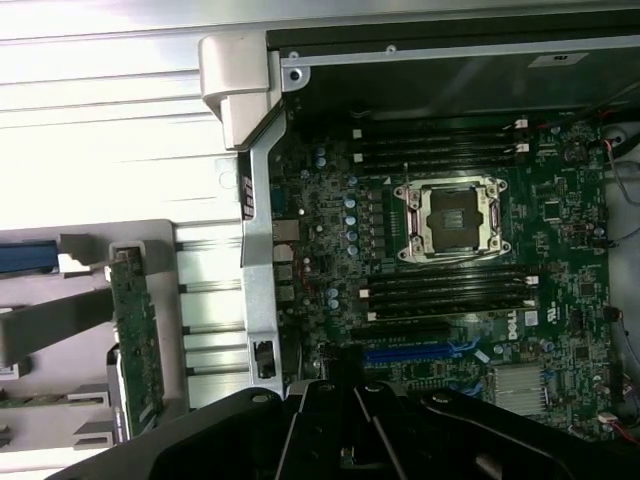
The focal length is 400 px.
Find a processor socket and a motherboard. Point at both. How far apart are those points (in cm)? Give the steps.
Processor socket: at (452, 212), depth: about 35.0 cm
Motherboard: at (441, 244), depth: about 35.0 cm
Difference in the image plane: about 3.0 cm
Depth difference = 35.0 - 35.0 = 0.0 cm
Distance = sqrt(difference in the image plane^2 + depth difference^2) = sqrt(3.0^2 + 0.0^2) = 3.0 cm
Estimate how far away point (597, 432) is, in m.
0.362
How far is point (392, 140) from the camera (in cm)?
34.4
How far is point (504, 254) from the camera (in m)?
0.353
